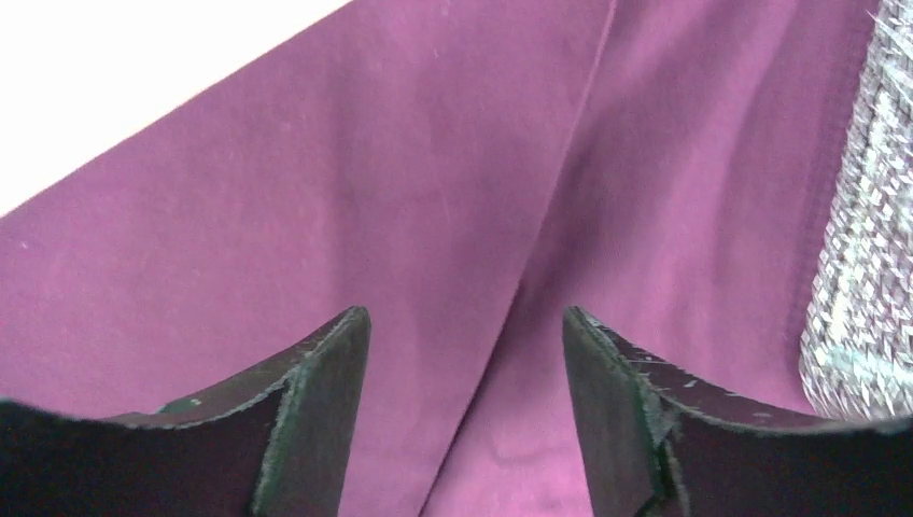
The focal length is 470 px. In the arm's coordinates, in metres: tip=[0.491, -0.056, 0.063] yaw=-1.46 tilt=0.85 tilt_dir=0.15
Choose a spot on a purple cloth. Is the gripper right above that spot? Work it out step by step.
Purple cloth: pixel (474, 164)
Spot straight below the gripper: (468, 304)
Offset right in the picture ~ 0.002 m
Offset up in the picture ~ 0.056 m
Picture right, in the arm's axes = (cos(yaw), sin(yaw)) = (cos(-1.46), sin(-1.46)) = (0.111, -0.994)
Picture up, in the arm's axes = (-sin(yaw), cos(yaw)) = (0.994, 0.111)
Move = offset right * picture right + offset up * picture up = 0.002 * (0.111, -0.994) + 0.056 * (0.994, 0.111) = (0.056, 0.004) m
New position = tip + move = (0.491, -0.056) + (0.056, 0.004) = (0.547, -0.052) m
Distance to move = sqrt(0.056**2 + 0.004**2) = 0.056 m
Lined up (within 0.02 m)? 0.056 >= 0.02, so no
